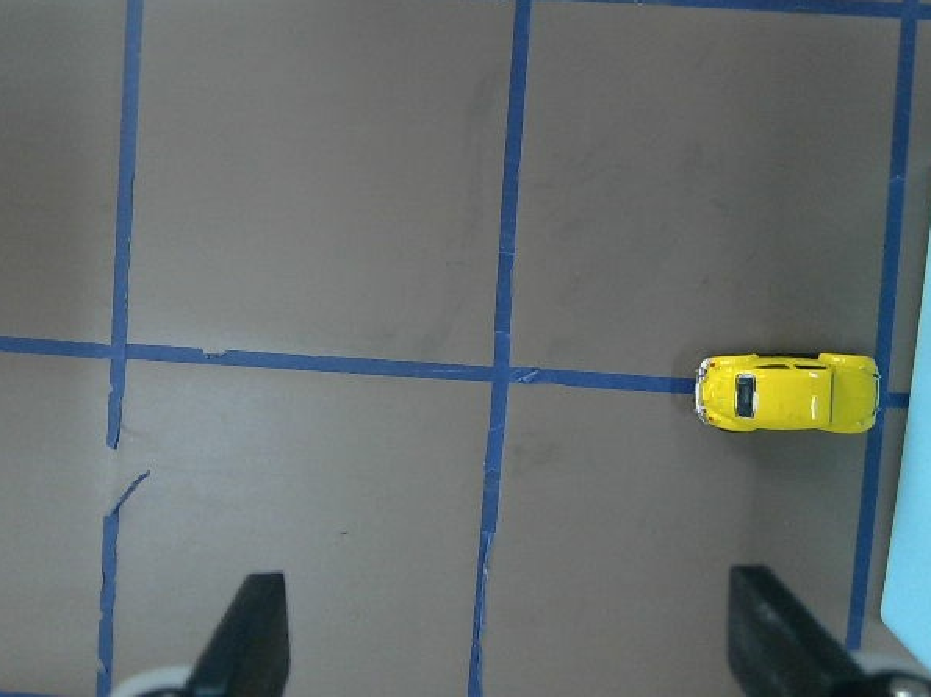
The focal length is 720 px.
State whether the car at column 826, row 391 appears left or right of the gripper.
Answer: right
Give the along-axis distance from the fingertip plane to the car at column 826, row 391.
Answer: 257 millimetres
